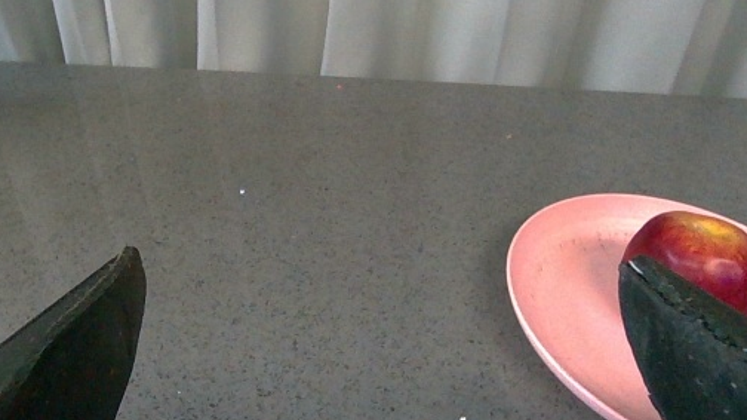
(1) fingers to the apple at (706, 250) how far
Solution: 340 mm
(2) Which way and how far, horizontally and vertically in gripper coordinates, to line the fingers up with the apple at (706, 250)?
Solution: right: 224 mm, down: 162 mm
